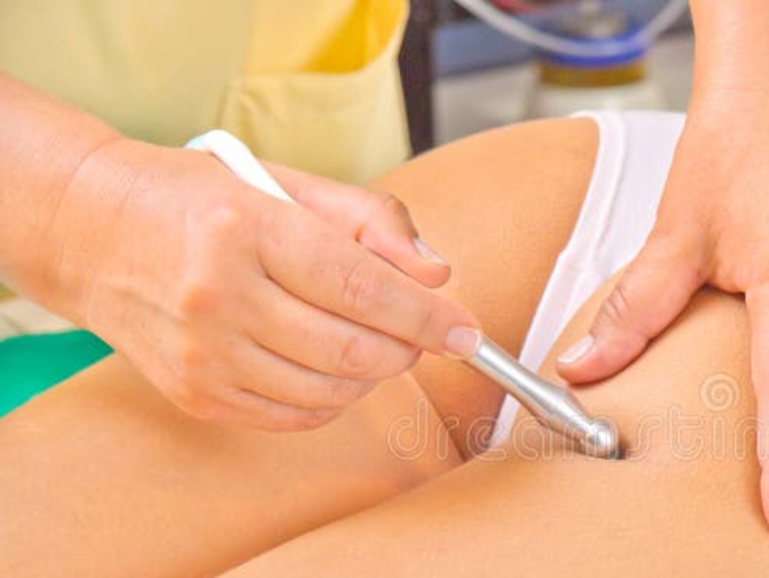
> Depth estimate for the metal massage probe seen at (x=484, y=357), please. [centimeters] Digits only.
73.0
